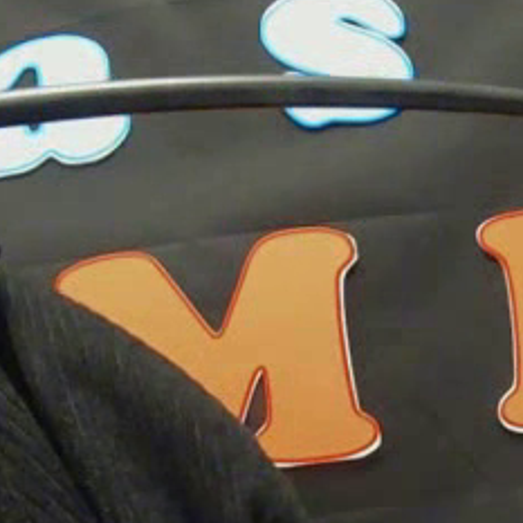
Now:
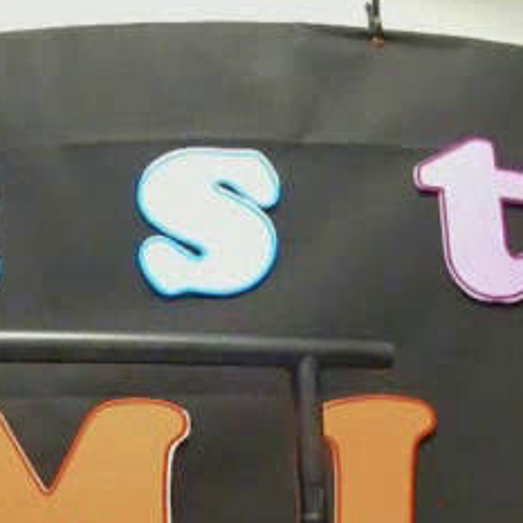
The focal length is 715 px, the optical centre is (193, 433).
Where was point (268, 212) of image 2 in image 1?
[397, 42]
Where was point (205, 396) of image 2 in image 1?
[369, 219]
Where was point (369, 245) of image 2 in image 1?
[501, 70]
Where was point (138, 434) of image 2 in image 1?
[304, 265]
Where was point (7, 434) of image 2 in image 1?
[166, 280]
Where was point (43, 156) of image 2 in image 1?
[152, 13]
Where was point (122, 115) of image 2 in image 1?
out of view
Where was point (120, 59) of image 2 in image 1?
out of view
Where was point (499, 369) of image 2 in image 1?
out of view
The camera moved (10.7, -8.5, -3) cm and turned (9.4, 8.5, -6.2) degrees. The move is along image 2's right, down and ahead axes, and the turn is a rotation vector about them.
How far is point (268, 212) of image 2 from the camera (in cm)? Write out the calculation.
Same point in image 1: (397, 42)
Lens distortion: too large to triangulate
Depth by eye: about 107.0 cm
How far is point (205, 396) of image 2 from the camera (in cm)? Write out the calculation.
Same point in image 1: (369, 219)
Lens distortion: too large to triangulate
Depth by eye: about 100.3 cm
